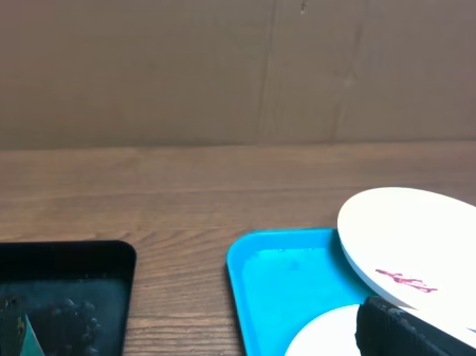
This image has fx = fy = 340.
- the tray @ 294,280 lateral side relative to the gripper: right
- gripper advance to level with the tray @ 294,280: 186 millimetres
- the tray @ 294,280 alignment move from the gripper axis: right by 99 millimetres / down by 149 millimetres
